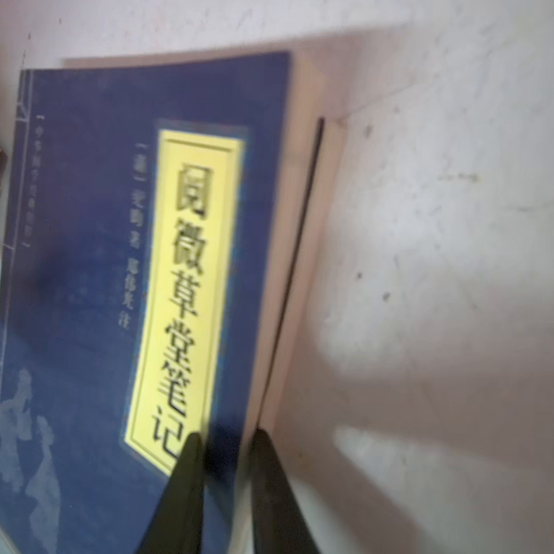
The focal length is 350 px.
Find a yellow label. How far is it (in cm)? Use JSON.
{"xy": [196, 159], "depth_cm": 9.7}
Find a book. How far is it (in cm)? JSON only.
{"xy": [164, 157], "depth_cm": 10.3}
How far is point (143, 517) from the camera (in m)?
0.116
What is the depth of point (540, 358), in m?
0.073
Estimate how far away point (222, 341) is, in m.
0.097
